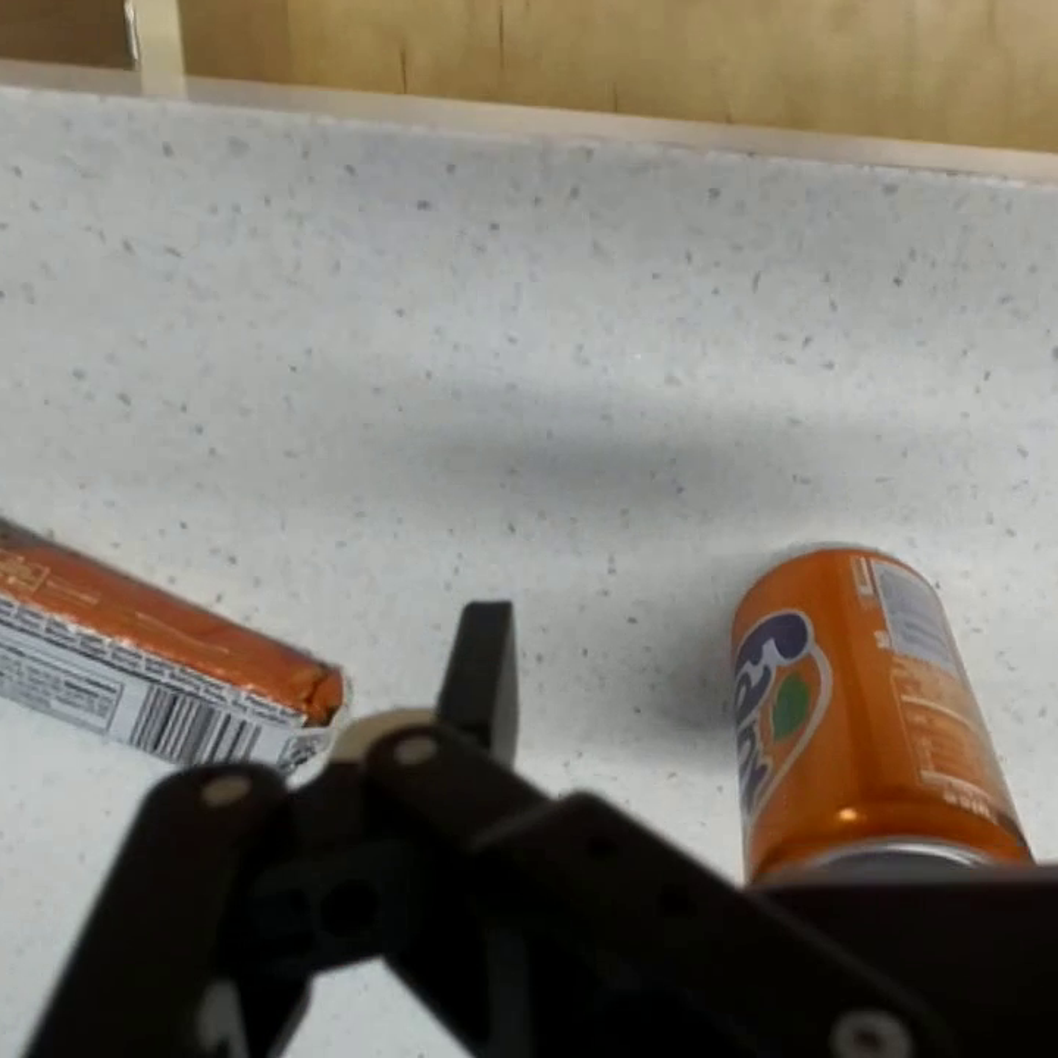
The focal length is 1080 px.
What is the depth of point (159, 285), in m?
0.26
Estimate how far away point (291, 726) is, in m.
0.29
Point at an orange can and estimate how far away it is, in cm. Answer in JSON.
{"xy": [870, 781], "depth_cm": 20.9}
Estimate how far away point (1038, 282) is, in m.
0.24
